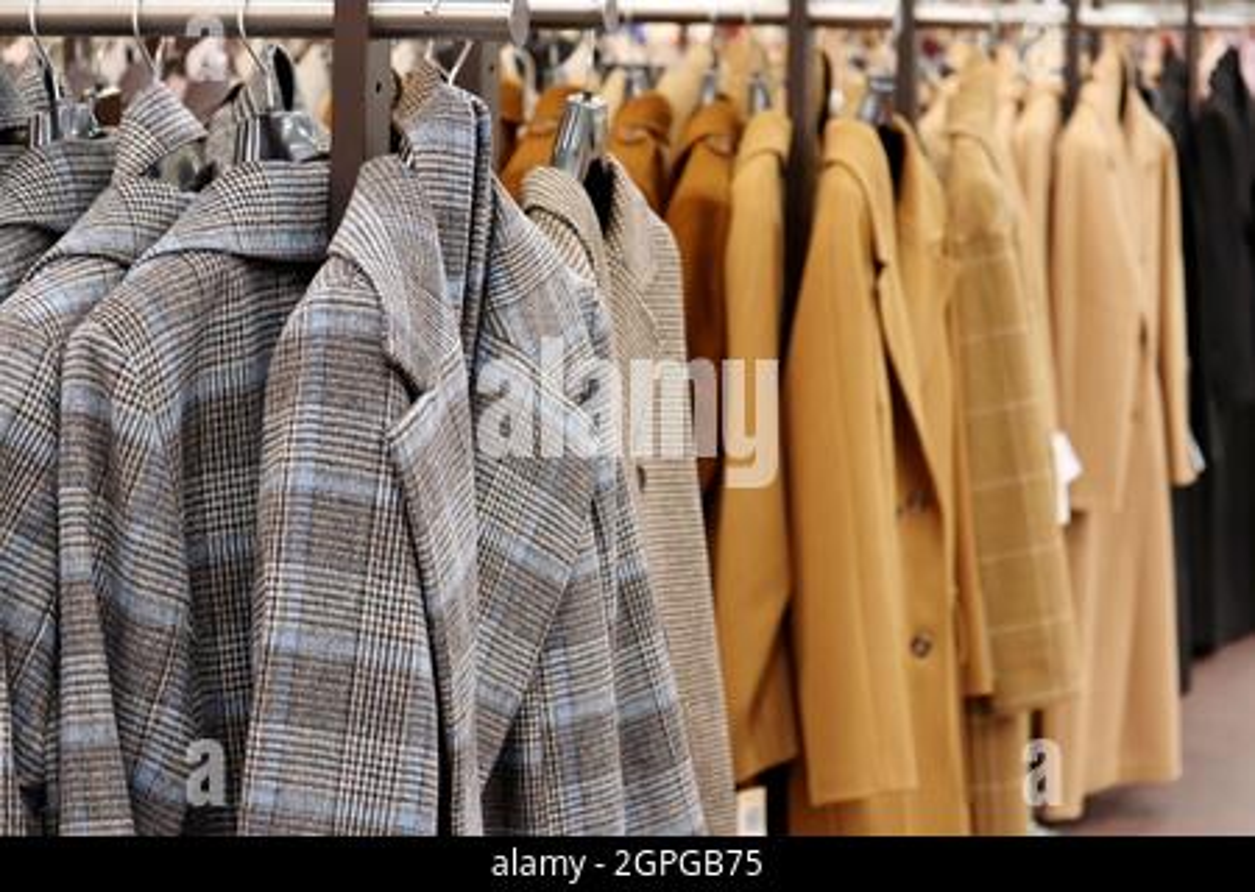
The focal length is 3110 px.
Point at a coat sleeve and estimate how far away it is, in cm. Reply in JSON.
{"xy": [846, 519], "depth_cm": 305.4}
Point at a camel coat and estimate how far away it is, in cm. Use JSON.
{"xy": [1008, 452], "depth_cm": 337.9}
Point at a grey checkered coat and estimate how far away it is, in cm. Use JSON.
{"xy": [450, 536], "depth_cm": 226.6}
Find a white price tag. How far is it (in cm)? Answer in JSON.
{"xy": [1063, 475], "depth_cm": 360.6}
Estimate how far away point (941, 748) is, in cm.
329.7
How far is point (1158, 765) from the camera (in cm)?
431.4
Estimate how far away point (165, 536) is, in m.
2.242
